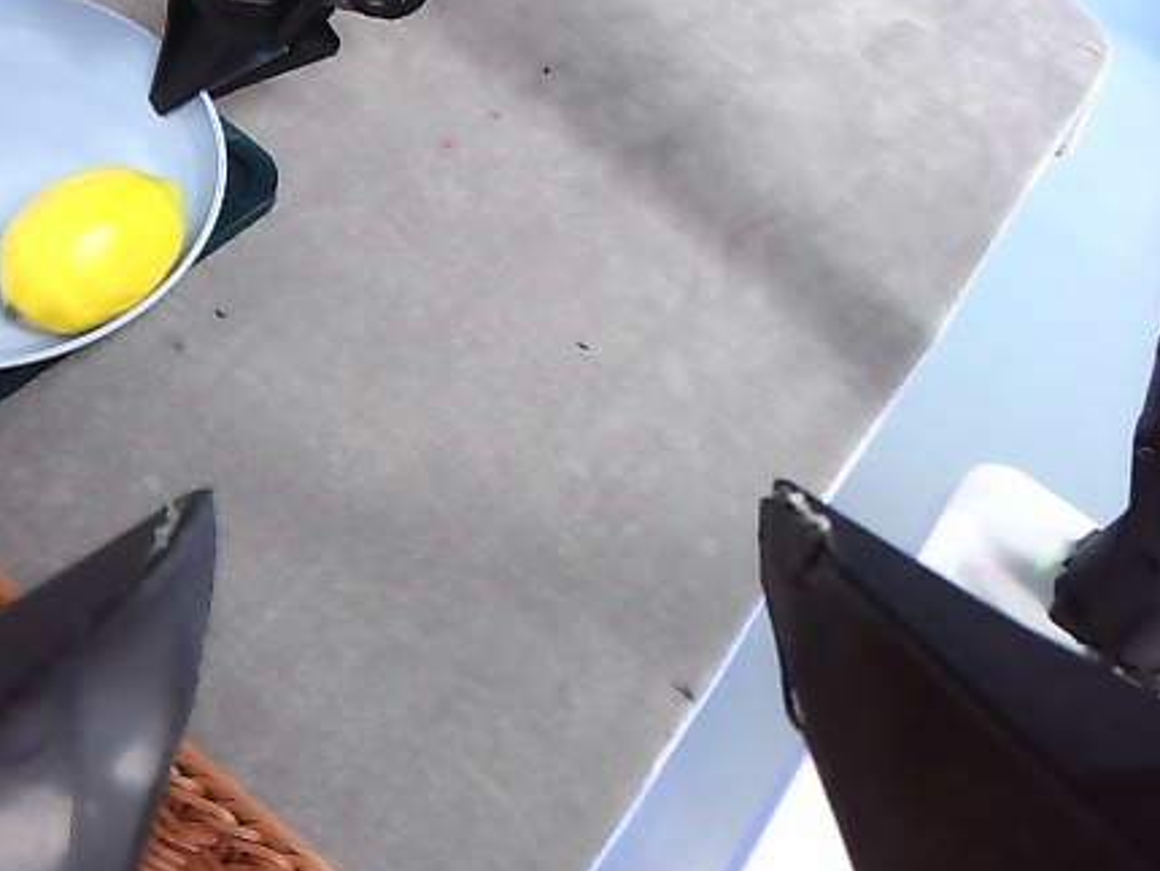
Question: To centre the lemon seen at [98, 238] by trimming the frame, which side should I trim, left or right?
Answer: Right

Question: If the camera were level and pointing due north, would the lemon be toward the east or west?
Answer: West

